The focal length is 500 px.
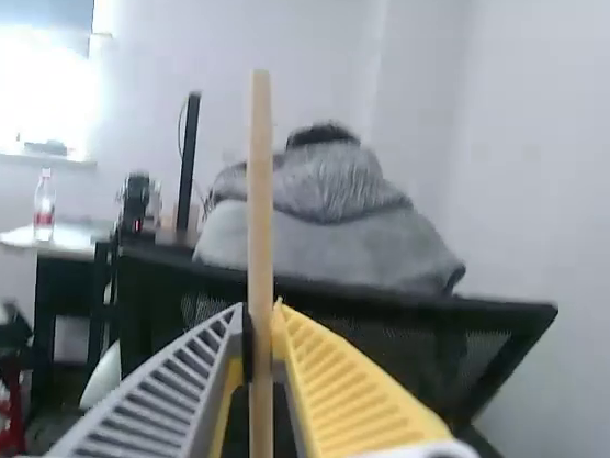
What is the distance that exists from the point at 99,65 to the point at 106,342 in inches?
51.05

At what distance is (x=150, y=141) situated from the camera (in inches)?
83.79

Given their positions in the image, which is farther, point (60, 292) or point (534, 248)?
point (60, 292)

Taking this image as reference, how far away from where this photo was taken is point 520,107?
134.0 centimetres

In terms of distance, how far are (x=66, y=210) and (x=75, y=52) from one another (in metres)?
0.657

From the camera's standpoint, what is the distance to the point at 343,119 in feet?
7.208

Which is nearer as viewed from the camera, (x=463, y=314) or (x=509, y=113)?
(x=463, y=314)

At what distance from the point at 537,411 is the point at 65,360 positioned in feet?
5.454

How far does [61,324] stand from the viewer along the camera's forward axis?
6.240 ft

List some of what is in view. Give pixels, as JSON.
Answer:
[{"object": "single wooden chopstick", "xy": [260, 188]}]

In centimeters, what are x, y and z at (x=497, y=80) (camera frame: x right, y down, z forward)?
(54.5, -42.0, 144.4)

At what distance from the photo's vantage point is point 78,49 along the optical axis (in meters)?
2.031

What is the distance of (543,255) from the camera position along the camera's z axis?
47.11 inches

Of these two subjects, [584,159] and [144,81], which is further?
[144,81]

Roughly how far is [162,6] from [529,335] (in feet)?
6.594

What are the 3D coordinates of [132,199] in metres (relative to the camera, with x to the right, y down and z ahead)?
(-0.429, -0.074, 1.222)

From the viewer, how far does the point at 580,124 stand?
1137 millimetres

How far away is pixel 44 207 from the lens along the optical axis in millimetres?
1591
